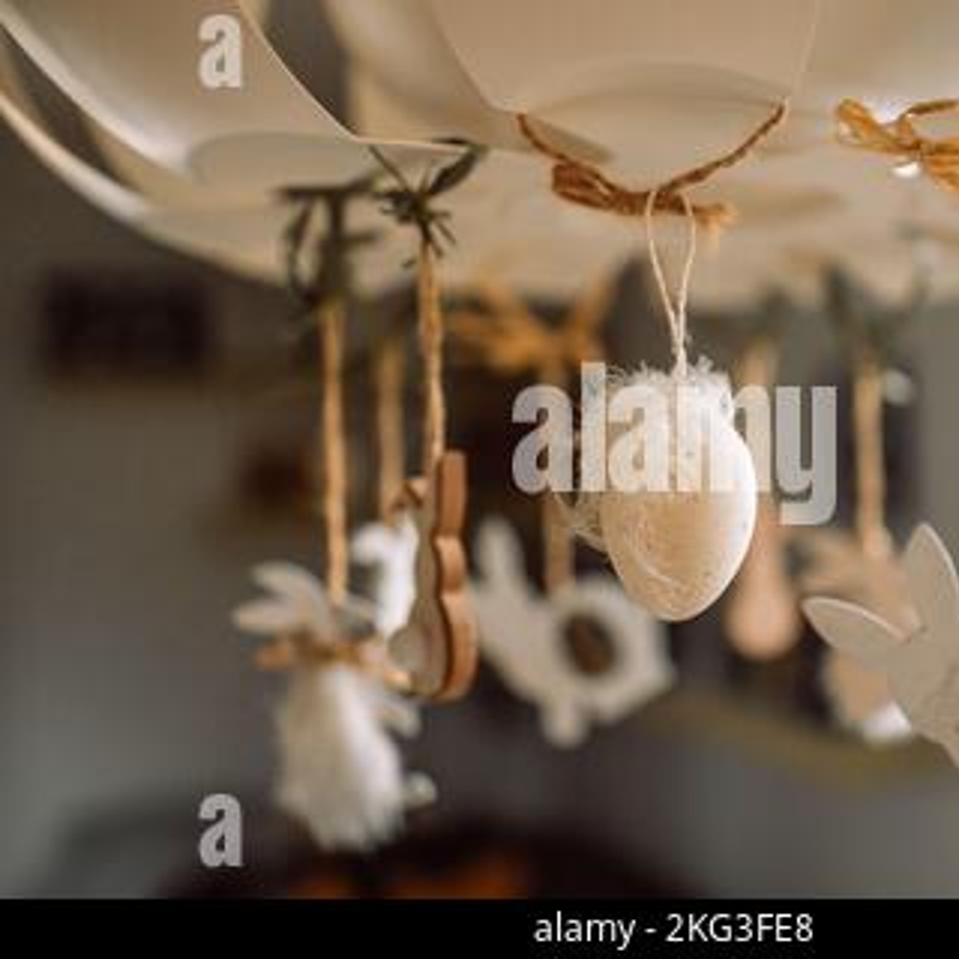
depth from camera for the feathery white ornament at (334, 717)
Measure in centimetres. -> Roughly 59.9 cm.
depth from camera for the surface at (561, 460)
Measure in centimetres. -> Roughly 46.3 cm.
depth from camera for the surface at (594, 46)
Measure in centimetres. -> Roughly 41.4 cm.
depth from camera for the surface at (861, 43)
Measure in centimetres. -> Roughly 43.5 cm.
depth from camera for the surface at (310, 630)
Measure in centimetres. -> Roughly 59.2 cm.
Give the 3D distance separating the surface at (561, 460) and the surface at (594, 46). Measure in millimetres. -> Roughly 90 mm.
